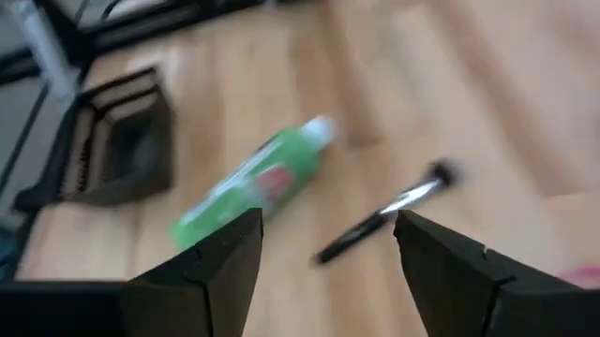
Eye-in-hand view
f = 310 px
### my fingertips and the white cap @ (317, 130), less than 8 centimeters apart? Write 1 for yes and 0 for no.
0

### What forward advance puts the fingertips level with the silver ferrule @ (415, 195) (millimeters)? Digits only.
129

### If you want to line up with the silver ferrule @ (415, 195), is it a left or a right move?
right

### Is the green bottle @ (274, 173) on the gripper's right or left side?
left

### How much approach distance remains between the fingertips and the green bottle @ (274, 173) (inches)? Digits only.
5.3

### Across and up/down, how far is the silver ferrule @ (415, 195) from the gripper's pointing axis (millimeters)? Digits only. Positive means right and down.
84, 51

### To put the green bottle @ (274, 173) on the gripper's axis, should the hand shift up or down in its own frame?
down

